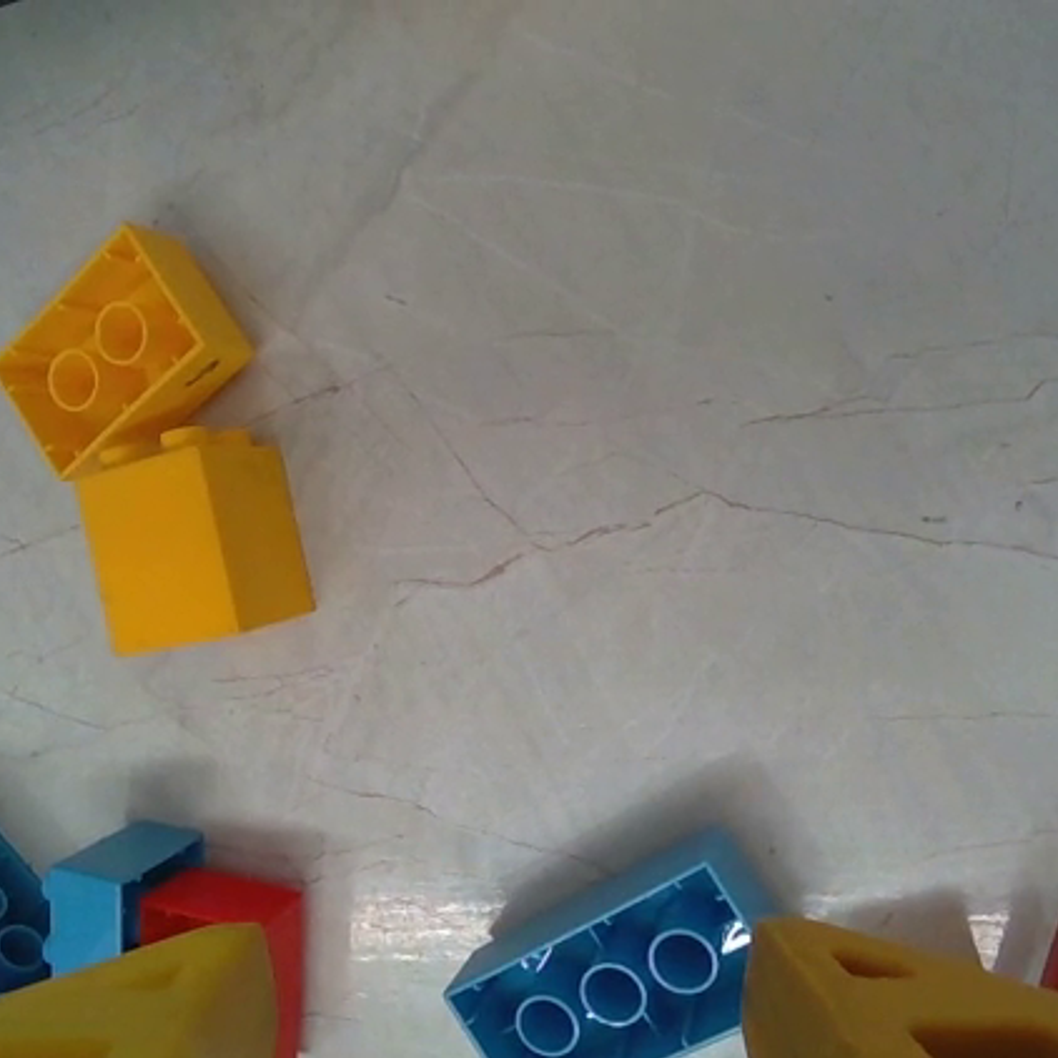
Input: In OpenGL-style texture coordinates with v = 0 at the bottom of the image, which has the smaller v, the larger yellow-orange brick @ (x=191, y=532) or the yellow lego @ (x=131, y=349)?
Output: the larger yellow-orange brick
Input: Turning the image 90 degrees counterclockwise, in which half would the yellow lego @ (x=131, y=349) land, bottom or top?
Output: bottom
